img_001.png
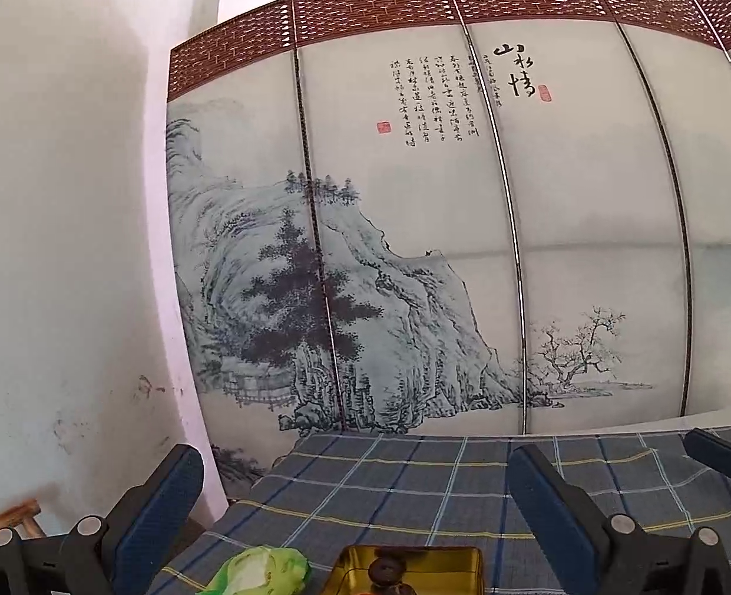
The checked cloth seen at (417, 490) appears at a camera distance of 56.5 cm.
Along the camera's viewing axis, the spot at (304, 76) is 90.0 cm out.
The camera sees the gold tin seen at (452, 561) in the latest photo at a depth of 34.4 cm.
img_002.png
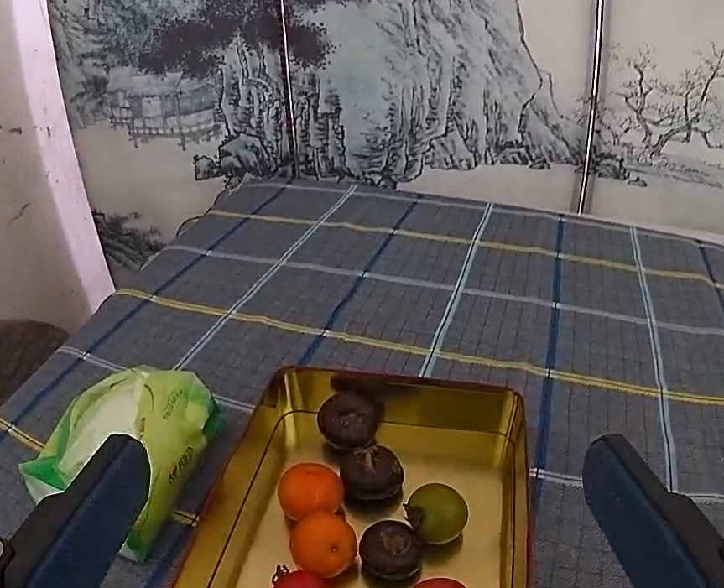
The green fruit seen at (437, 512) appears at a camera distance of 27.6 cm.
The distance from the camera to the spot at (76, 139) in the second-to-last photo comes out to 74.4 cm.
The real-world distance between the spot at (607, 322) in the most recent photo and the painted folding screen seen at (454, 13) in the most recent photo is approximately 50.5 cm.
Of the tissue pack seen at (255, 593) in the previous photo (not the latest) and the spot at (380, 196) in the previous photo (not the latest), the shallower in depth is the tissue pack seen at (255, 593) in the previous photo (not the latest).
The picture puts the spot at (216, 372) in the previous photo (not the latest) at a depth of 102.5 cm.
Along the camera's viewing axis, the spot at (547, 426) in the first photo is 81.9 cm out.
